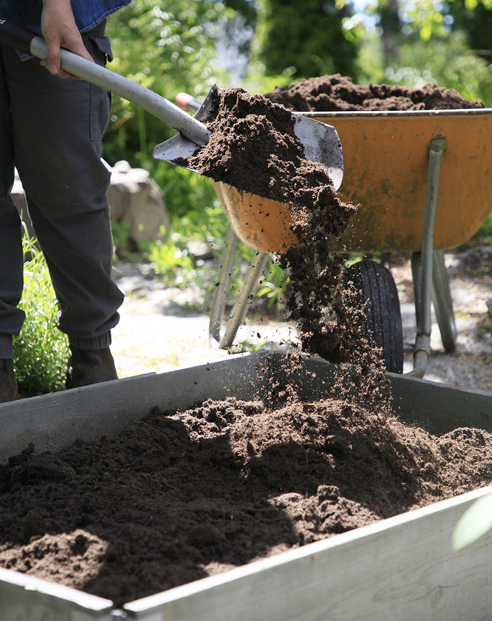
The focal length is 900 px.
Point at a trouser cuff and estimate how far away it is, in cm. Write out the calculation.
Position in the image: (91, 342)
Endpoints: (70, 344), (111, 340)
Apparent size = √((111 - 70)² + (344 - 340)²) = 41 px
Actual size ≈ 10.3 cm
Distance from the camera = focal length · actual size / apparent size = 900 · 10.3 / 41 = 226.1 cm
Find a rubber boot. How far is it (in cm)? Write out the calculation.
Position in the image: (89, 367)
Endpoints: (66, 373), (114, 361)
Apparent size = √((114 - 66)² + (373 - 361)²) = 49 px
Actual size ≈ 12.5 cm
Distance from the camera = focal length · actual size / apparent size = 900 · 12.5 / 49 = 229.6 cm
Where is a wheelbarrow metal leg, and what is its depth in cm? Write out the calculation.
Position in the image: (427, 263)
Endpoints: (417, 376), (436, 137)
Apparent size = √((436 - 417)² + (376 - 137)²) = 240 px
Actual size ≈ 63.3 cm
Distance from the camera = focal length · actual size / apparent size = 900 · 63.3 / 240 = 237.4 cm
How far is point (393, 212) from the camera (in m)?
2.456
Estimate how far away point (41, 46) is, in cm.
197.9
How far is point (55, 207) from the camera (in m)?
2.184
